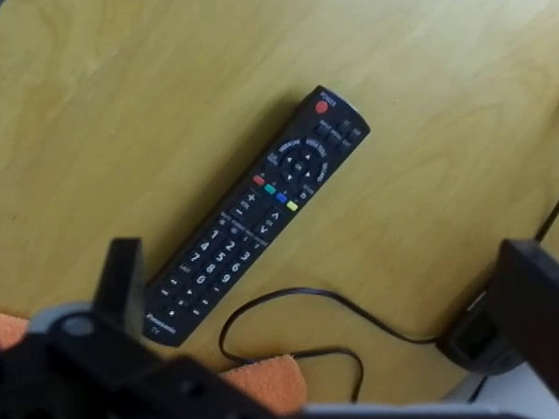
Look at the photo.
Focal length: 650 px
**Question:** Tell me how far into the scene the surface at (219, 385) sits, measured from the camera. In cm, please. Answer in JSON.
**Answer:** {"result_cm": 9.3}

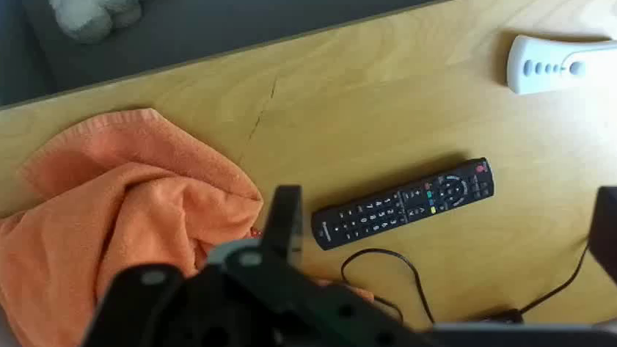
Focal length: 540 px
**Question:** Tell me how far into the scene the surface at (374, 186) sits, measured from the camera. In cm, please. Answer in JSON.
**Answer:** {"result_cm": 61.4}

